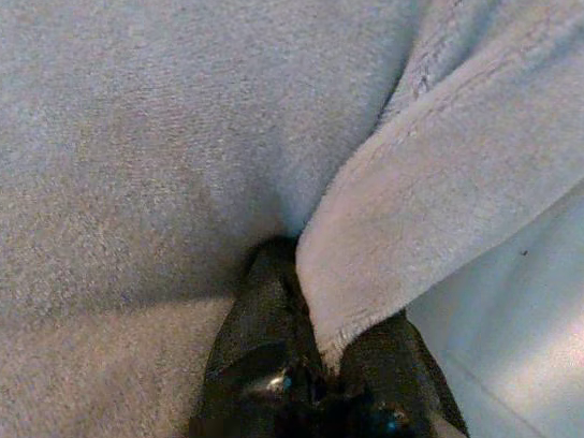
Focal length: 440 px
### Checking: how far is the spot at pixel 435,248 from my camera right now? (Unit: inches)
2.6 in from the camera.

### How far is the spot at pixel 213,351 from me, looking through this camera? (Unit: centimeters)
Depth: 6.7 cm.

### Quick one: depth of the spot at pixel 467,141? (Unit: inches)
Roughly 2.6 in from the viewpoint.

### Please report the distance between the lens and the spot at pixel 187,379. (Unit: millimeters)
Approximately 76 mm.

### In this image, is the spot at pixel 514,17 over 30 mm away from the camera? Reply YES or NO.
YES

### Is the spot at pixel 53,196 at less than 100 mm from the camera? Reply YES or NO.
YES

